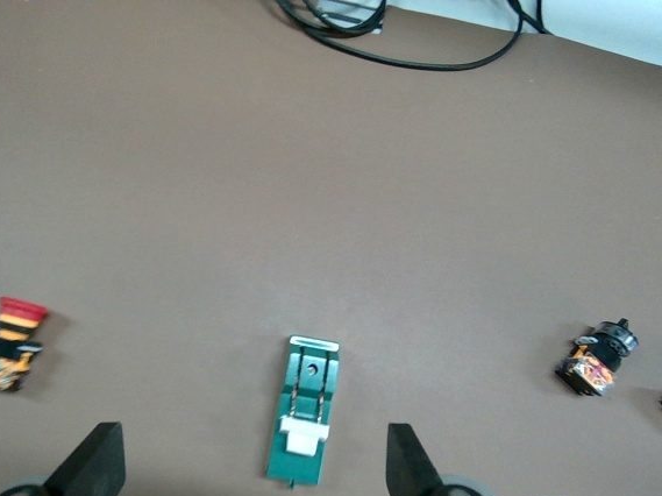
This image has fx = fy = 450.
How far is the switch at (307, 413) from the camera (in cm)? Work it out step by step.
True size ≈ 4.4 cm
Edges: (277, 408), (330, 417)
Size in pixels = √((330 - 277)² + (417 - 408)²) = 54 px
Depth = focal length · true size / size in pixels = 450 · 4.4 / 54 = 36.7 cm
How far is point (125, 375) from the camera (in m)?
0.40
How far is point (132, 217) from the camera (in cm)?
43.1
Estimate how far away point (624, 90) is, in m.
0.51
